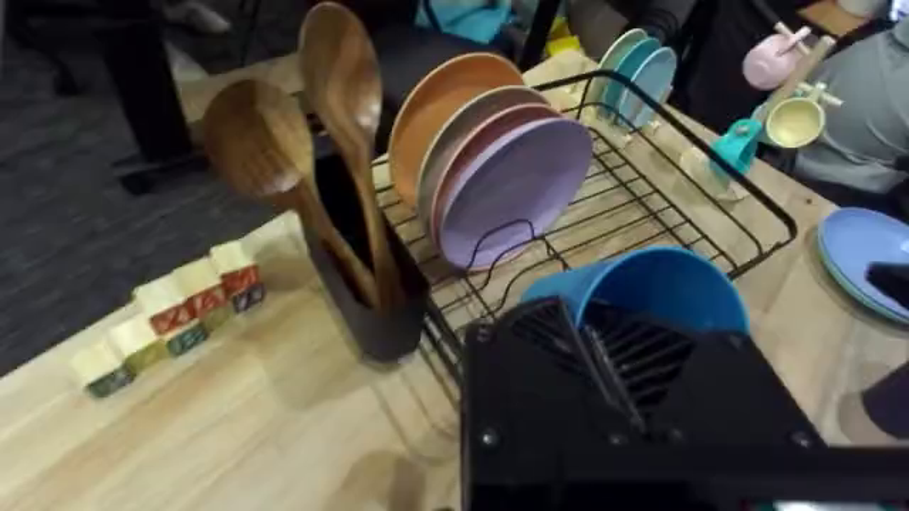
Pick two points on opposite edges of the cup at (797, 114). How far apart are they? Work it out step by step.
Physical size: about 6.0 cm
Edge pixels: (789, 98), (810, 141)
Size in pixels = sqrt((810 - 789)^2 + (141 - 98)^2) = 48 px
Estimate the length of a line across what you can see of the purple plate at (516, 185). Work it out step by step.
Physical size: about 17.3 cm
Edge pixels: (444, 256), (582, 126)
Size in pixels = sqrt((582 - 444)^2 + (256 - 126)^2) = 190 px
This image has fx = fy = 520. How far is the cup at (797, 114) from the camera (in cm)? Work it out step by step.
Depth = focal length * physical size / size in pixels = 520 * 6.0 / 48 = 65.0 cm
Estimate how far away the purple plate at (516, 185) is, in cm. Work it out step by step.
Depth = focal length * physical size / size in pixels = 520 * 17.3 / 190 = 47.3 cm
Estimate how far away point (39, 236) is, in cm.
144.9
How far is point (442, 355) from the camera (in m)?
0.474
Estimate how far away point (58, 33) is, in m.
2.011
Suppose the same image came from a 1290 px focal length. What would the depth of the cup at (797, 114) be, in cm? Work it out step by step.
Depth = focal length * physical size / size in pixels = 1290 * 6.0 / 48 = 161.2 cm
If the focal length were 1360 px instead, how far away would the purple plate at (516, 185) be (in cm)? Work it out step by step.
Depth = focal length * physical size / size in pixels = 1360 * 17.3 / 190 = 123.8 cm
